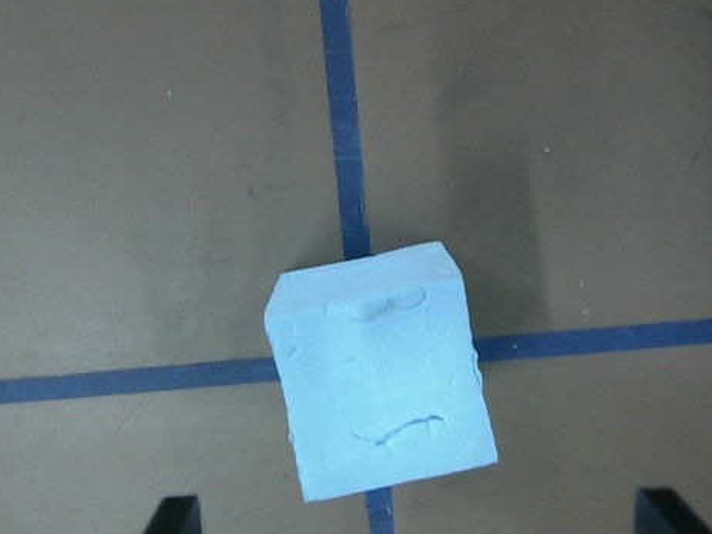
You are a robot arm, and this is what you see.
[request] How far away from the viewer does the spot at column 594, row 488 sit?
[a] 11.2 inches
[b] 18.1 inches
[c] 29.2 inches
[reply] [a]
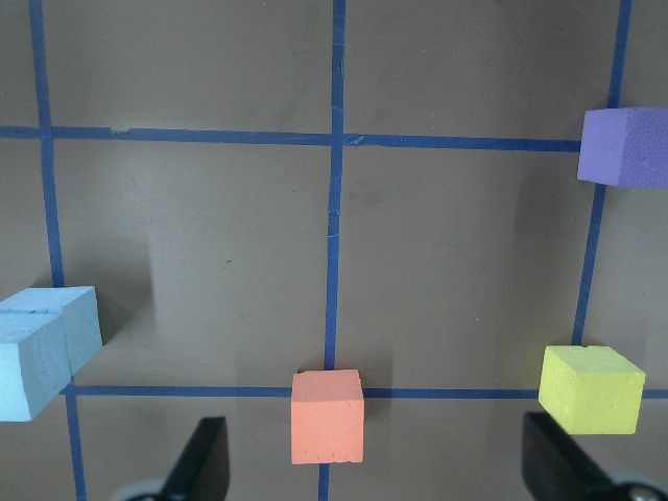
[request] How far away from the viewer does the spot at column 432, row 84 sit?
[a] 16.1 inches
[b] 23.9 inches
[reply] [a]
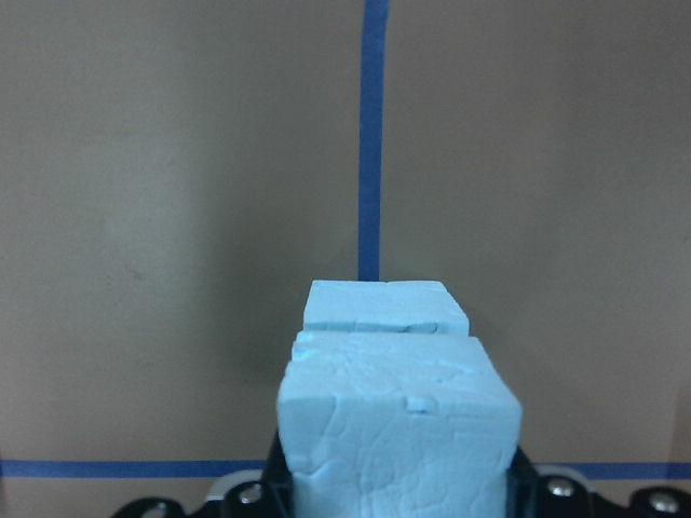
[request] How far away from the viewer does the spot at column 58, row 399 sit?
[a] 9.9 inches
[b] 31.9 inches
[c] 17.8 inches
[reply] [a]
